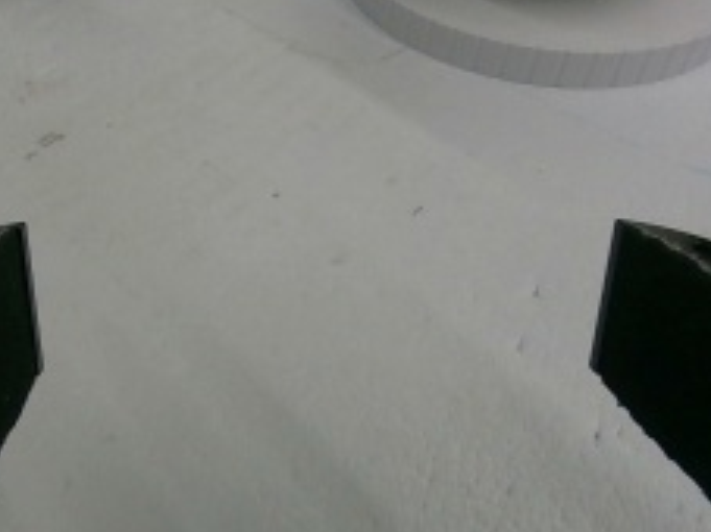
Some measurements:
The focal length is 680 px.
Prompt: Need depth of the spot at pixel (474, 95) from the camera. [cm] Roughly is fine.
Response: 25 centimetres

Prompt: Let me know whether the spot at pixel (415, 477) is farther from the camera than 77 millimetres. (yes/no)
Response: Yes

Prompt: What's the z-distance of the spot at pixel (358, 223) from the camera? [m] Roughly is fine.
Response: 0.21 metres

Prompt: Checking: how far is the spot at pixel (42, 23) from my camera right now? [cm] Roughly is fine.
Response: 26 centimetres

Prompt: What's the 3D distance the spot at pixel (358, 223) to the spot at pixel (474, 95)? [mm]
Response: 79 millimetres

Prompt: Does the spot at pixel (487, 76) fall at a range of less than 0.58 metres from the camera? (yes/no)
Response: Yes

